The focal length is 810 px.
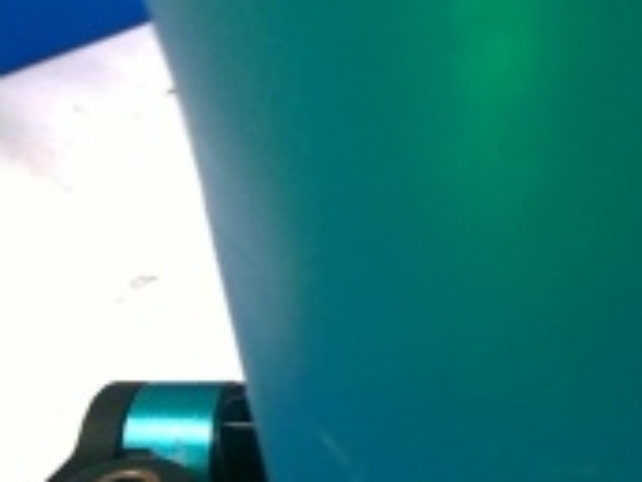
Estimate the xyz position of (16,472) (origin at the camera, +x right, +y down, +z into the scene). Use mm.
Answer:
(-73, 57, 210)

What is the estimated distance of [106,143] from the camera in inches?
13.98

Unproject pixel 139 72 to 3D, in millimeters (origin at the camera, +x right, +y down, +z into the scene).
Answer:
(-85, -80, 415)

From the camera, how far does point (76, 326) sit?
25.5 cm

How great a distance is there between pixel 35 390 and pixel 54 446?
24 mm

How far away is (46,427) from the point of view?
22.1 centimetres

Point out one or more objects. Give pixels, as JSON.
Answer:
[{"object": "bottle", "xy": [591, 181]}]

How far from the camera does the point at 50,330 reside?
0.836ft

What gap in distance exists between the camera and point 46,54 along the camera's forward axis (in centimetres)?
43.9

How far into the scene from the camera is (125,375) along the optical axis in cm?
23.6

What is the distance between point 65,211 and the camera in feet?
1.025

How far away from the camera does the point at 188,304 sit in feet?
0.840
